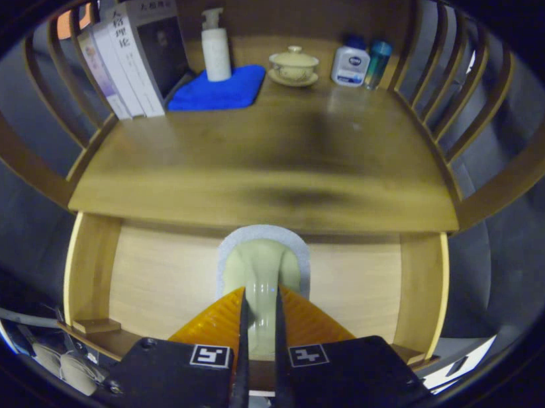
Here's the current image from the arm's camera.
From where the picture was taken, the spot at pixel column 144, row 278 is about 26.7 cm away.
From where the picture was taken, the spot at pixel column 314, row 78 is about 30.1 cm away.
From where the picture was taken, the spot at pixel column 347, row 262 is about 28.5 cm away.
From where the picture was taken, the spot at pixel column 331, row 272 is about 27.8 cm away.
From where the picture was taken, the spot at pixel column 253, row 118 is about 27.0 cm away.
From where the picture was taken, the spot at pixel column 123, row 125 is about 27.3 cm away.
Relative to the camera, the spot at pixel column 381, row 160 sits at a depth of 23.9 cm.
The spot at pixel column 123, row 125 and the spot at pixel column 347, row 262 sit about 44.0 cm from each other.
